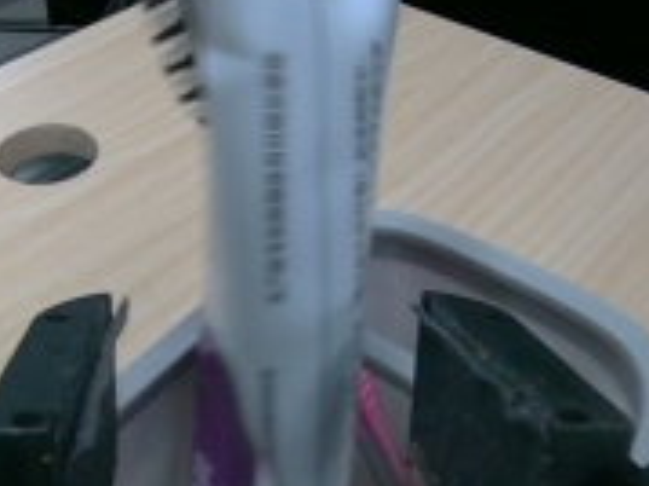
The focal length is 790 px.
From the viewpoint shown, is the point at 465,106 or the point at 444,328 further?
the point at 465,106

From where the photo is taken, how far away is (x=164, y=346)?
0.448 ft

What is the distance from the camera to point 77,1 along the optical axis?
4.809 ft

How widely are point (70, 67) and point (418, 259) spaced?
0.319 m

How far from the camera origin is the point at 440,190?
1.212 feet

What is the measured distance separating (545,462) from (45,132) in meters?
0.356

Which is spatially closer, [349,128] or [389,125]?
[349,128]

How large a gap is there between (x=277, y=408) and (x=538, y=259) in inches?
10.08

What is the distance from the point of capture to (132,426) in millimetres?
132

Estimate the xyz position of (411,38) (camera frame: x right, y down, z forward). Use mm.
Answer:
(48, -117, 475)

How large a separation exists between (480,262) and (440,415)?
0.071 m

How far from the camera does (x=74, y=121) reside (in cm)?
38.6

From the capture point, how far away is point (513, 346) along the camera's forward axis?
0.297 feet

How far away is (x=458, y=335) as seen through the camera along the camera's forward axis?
0.308 feet

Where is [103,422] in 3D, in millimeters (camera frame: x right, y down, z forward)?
(-26, 21, 87)

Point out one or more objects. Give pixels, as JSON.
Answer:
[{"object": "white tube", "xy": [291, 208]}]

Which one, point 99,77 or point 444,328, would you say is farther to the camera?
point 99,77

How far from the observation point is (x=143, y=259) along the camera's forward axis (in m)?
0.318
